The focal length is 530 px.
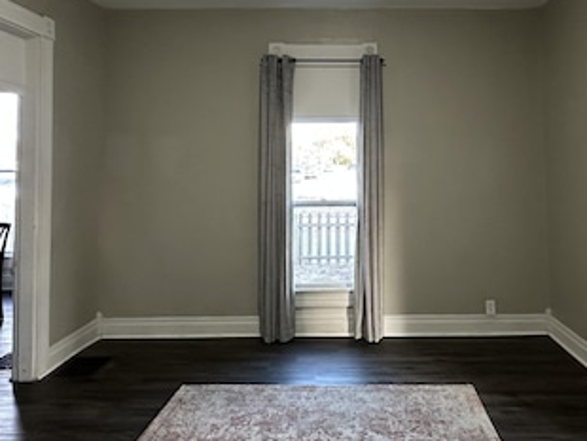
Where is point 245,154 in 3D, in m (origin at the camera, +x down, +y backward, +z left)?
(-0.59, -4.54, 0.38)

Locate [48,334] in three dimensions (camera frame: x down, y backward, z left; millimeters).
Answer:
(740, -4063, 1658)

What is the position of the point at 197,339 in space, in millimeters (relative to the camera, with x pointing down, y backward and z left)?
(939, -4692, 747)

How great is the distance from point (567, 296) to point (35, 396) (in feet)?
12.3

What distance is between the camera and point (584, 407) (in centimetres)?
312

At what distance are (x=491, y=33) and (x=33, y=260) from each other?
3933 millimetres

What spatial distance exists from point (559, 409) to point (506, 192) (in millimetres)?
1848

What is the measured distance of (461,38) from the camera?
4261mm

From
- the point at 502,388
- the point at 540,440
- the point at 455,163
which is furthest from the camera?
the point at 455,163

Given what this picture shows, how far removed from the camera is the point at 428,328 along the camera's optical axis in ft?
14.9

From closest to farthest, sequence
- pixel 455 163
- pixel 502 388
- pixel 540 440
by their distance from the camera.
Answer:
pixel 540 440 → pixel 502 388 → pixel 455 163

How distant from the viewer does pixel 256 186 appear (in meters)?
4.57

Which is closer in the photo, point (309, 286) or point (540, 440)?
point (540, 440)

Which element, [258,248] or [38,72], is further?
[258,248]

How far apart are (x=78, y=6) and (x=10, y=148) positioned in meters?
3.31

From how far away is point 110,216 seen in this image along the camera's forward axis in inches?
186

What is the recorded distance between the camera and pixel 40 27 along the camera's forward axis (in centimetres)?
366

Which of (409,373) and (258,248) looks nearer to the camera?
(409,373)

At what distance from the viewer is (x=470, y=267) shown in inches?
175

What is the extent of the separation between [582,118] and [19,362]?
424cm

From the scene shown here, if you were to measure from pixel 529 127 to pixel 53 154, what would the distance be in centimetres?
374

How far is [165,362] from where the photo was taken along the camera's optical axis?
4.20m

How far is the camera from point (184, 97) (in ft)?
14.9
